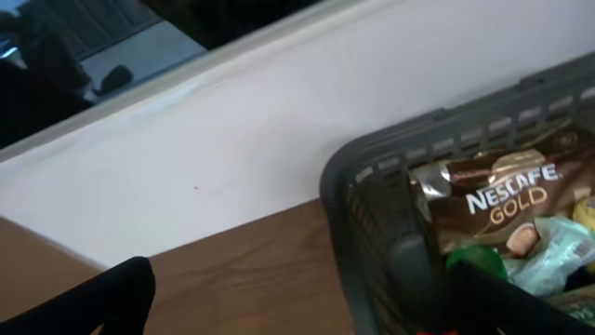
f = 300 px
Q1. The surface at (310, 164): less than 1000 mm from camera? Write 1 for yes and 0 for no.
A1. 1

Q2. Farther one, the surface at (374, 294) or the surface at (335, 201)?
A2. Farther: the surface at (335, 201)

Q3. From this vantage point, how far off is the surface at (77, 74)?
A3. 450 mm from the camera.

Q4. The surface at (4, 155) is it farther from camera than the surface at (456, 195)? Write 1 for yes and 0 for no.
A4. 1

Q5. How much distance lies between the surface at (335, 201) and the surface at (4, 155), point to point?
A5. Roughly 561 mm.

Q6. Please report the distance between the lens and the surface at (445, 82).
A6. The camera is 537 mm from the surface at (445, 82).

